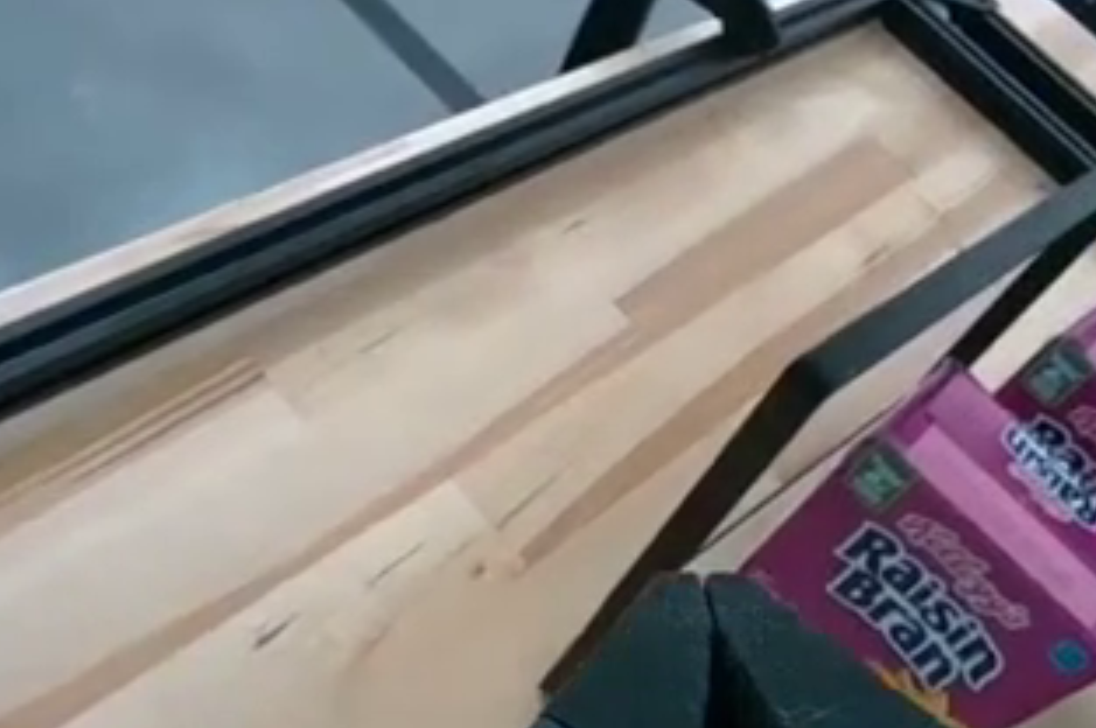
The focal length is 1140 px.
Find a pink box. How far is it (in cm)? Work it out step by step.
Pixel: (971, 565)
Endpoints: (845, 463), (1095, 677)
Size in the image = √((1095 - 845)² + (677 - 463)²) = 329 px
Real size ≈ 7.3 cm
Depth = focal length × real size / size in the image = 1140 × 7.3 / 329 = 25.3 cm
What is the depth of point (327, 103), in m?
1.794
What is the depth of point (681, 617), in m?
0.093
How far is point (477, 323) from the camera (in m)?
0.456
